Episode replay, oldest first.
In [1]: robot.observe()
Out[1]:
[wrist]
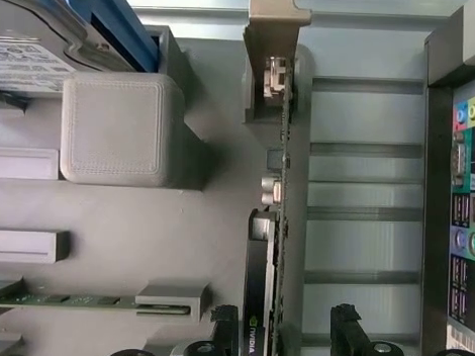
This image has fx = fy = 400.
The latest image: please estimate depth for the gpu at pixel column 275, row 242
around 6.4 inches
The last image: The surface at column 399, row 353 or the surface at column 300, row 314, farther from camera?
the surface at column 300, row 314
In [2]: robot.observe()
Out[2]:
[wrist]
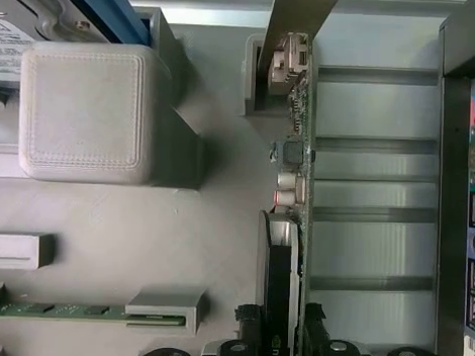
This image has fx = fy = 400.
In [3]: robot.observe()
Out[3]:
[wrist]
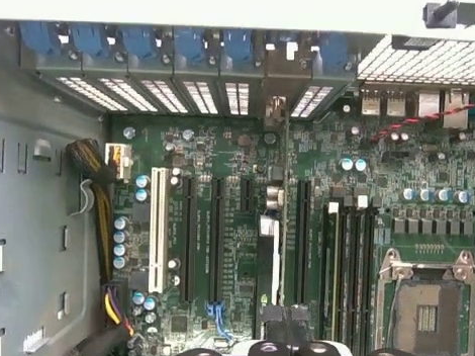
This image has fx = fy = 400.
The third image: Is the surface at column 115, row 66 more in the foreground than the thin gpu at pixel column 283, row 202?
yes
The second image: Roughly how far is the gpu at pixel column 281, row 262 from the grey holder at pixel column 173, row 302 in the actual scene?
around 3.4 inches
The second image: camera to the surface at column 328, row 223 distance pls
around 8.8 inches
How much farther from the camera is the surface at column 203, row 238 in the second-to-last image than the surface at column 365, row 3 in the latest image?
3.3 inches
